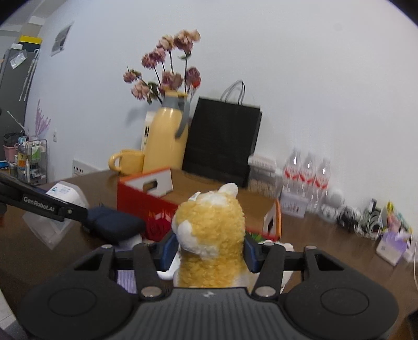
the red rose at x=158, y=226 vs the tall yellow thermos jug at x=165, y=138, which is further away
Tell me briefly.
The tall yellow thermos jug sits farther back.
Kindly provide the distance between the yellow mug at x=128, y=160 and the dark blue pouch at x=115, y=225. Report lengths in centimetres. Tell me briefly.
Just about 43.3 centimetres.
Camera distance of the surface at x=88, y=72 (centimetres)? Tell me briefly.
Somewhere near 102.4 centimetres.
